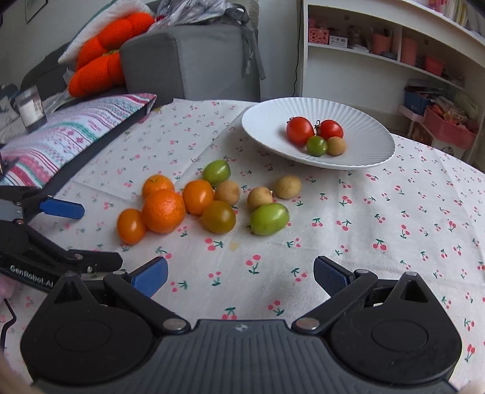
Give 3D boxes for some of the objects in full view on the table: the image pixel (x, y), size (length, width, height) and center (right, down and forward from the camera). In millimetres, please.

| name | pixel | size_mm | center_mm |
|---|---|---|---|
| orange cherry tomato | [131, 228] | [27, 27, 25] | [-105, 30, 197] |
| brownish green tomato | [219, 217] | [27, 25, 23] | [-20, 22, 201] |

